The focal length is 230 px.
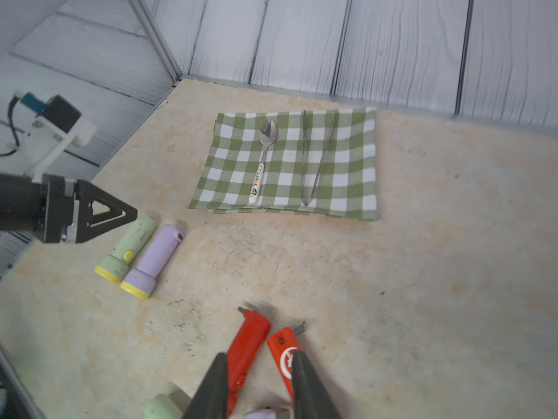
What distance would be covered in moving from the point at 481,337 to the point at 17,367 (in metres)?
0.675

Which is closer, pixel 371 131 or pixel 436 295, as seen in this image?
pixel 436 295

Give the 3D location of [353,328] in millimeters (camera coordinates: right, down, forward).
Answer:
(93, 141, 297)

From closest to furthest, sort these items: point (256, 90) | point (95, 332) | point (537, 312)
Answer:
point (537, 312) < point (95, 332) < point (256, 90)

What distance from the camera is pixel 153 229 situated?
417 mm

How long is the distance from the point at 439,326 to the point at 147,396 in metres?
0.386

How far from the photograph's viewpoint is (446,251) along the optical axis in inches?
12.76

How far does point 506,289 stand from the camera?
0.957 ft

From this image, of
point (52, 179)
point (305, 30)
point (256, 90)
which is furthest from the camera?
point (256, 90)

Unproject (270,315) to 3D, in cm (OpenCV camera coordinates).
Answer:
(-1.3, 13.9, 32.1)

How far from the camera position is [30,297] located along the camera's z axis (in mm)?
404

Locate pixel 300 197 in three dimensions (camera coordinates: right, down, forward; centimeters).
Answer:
(3.3, -1.6, 39.6)

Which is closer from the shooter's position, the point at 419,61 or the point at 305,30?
the point at 419,61

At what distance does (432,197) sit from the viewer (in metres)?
0.363

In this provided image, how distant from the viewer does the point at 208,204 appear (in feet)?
1.363

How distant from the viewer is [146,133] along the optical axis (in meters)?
0.580

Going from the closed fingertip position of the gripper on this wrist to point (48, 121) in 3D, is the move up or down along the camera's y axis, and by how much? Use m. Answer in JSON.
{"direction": "up", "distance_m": 0.140}

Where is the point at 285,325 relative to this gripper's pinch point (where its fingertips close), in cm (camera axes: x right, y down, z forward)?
(1.4, 9.1, 22.0)

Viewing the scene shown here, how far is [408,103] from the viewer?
0.463 meters

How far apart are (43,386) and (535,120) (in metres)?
0.845

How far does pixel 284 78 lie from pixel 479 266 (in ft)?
1.602

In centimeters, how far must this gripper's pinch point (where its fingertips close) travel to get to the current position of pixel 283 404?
24.0

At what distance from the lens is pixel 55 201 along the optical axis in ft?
0.729

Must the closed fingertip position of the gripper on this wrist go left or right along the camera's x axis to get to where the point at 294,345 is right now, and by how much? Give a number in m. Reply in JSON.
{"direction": "right", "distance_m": 0.024}

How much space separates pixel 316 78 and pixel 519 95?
0.325m

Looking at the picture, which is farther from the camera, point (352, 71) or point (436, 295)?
point (352, 71)

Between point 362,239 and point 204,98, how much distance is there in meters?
0.503
